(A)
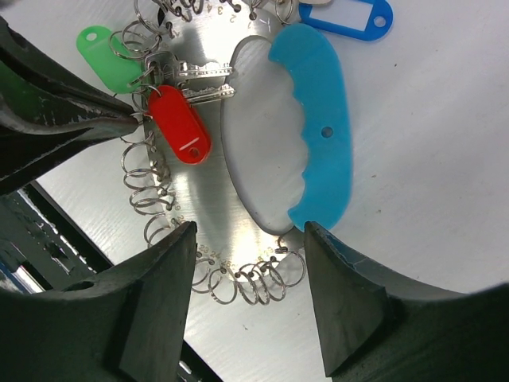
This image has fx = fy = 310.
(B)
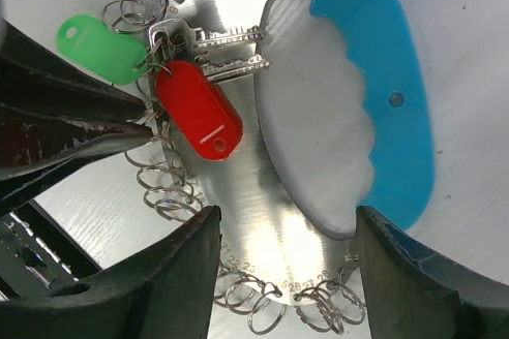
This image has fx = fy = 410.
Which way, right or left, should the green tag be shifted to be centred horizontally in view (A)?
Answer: right
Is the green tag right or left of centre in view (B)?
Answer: left
